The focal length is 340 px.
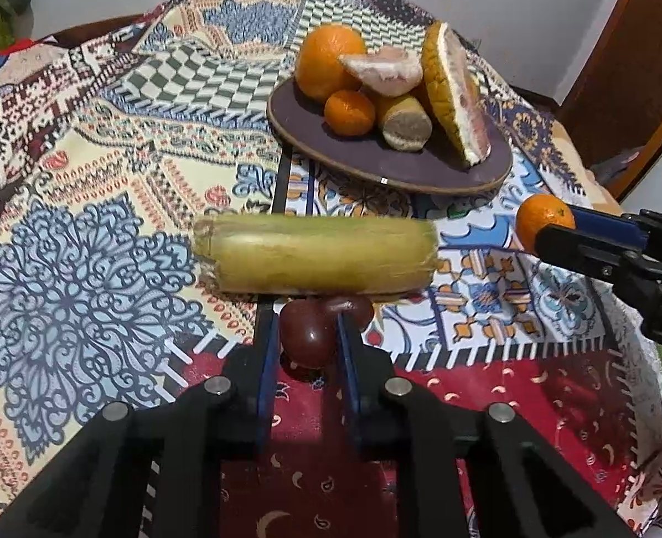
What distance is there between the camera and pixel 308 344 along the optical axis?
114 mm

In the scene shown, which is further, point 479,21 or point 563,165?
point 479,21

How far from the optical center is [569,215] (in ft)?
0.45

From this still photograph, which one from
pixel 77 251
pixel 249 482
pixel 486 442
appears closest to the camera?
pixel 486 442

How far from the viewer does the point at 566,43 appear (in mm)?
1359

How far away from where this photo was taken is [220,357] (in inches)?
5.12

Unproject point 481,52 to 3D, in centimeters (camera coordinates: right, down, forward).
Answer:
(84.4, -113.7, 144.0)

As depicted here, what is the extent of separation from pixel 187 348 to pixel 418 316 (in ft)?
0.35

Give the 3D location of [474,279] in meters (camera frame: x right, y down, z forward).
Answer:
(0.081, 0.007, 0.182)

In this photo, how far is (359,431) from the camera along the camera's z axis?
0.237ft

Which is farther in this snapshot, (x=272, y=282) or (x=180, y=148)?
(x=180, y=148)

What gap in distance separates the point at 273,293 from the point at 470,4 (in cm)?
176.9

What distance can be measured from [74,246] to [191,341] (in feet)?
0.25

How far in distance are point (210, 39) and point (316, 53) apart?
153mm

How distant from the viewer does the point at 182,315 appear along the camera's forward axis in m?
0.14

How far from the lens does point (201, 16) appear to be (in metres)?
0.31

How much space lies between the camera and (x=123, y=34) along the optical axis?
24.5cm

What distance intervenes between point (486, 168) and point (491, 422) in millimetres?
204

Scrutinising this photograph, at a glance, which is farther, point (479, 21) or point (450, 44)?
point (479, 21)

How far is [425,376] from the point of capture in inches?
5.65

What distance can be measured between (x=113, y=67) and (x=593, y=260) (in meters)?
0.37

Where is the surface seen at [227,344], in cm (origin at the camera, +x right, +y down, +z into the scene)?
(-4.3, 3.2, 13.5)

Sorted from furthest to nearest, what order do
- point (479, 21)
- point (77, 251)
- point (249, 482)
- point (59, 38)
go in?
point (479, 21) → point (59, 38) → point (77, 251) → point (249, 482)
